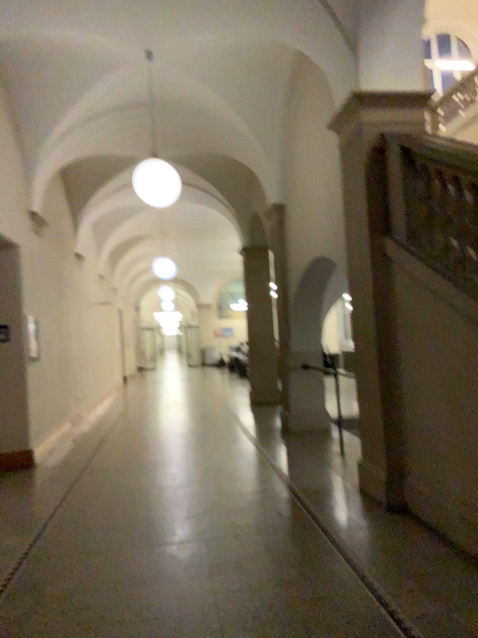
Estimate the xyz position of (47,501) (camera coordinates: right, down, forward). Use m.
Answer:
(-1.70, 1.68, 4.77)

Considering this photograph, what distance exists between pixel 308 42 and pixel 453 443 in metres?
3.57

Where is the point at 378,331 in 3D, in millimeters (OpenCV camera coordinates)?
(1138, 157, 4328)

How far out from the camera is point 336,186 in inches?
196

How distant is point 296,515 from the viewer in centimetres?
417

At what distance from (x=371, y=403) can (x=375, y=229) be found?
1.42 meters

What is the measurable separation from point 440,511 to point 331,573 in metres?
0.93

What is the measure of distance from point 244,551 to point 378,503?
1.37 meters

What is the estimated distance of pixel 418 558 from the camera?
3.30 m

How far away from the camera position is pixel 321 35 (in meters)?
4.67

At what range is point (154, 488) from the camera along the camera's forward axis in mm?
4996

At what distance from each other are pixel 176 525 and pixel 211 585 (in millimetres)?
1046

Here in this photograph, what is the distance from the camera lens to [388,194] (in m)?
4.23

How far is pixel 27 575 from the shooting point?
131 inches

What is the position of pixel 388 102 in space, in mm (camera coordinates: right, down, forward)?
(1219, -1698, 4328)

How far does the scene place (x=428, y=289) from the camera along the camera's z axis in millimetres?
3666

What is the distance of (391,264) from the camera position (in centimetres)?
420

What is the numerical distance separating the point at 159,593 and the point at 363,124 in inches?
149
